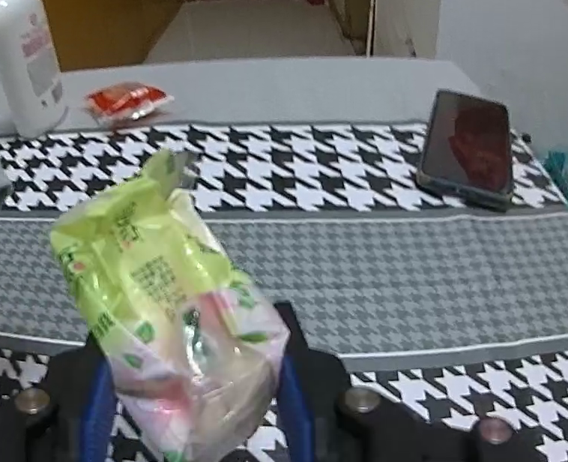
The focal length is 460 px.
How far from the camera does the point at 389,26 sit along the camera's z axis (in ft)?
5.706

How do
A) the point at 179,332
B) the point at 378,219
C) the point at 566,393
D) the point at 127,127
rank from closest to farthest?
the point at 179,332
the point at 566,393
the point at 378,219
the point at 127,127

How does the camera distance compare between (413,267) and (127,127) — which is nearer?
(413,267)

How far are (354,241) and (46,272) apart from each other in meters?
0.199

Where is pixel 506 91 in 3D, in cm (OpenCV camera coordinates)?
(73.8, -42.3, 131.2)

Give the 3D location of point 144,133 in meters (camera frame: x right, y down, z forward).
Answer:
(-0.124, -0.088, 0.392)

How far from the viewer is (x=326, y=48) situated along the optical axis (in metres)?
2.617

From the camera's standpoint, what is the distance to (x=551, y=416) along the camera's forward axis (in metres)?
0.196

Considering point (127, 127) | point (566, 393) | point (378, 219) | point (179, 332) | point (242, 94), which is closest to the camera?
point (179, 332)

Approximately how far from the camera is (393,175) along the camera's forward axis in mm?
347

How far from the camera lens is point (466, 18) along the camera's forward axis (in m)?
1.168

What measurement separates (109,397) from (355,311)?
0.179m

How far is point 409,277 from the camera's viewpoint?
0.886ft

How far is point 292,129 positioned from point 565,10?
128.7cm

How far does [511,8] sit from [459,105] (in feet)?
3.406

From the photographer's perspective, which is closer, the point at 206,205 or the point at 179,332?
the point at 179,332

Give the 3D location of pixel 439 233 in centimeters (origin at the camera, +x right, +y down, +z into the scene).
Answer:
(10.5, 0.3, 29.8)

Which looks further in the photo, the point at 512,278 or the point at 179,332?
the point at 512,278

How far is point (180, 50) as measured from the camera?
2.643 m

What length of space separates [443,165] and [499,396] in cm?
18.5

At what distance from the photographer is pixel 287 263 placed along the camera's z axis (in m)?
0.279

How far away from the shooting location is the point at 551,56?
1223 mm

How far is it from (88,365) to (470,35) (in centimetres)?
140.1
